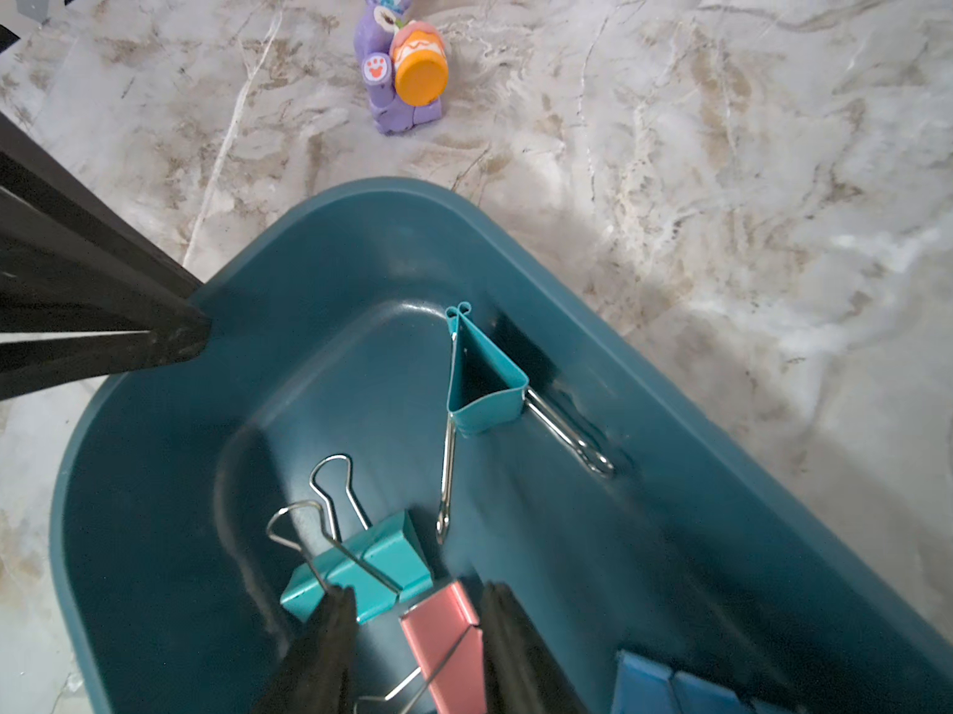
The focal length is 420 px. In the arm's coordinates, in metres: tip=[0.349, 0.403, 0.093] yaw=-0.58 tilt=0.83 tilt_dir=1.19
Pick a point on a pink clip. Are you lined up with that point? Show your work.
Pink clip: at (445, 641)
Going straight down, the gripper lands at: (459, 574)
Gap right in the picture ≈ -0.004 m
Gap up in the picture ≈ -0.018 m
Picture right, in the arm's axes = (cos(yaw), sin(yaw)) = (cos(-0.58), sin(-0.58)) = (0.836, -0.548)
Picture up, in the arm's axes = (-sin(yaw), cos(yaw)) = (0.548, 0.836)
Move = gap right * picture right + gap up * picture up = -0.004 * (0.836, -0.548) + (-0.018) * (0.548, 0.836) = (-0.013, -0.013) m
Target = tip + move = (0.349, 0.403) + (-0.013, -0.013) = (0.336, 0.390) m
Length of the move = sqrt((-0.013)^2 + (-0.013)^2) = 0.018 m
Lined up (within 0.02 m)? 0.018 < 0.02, so yes
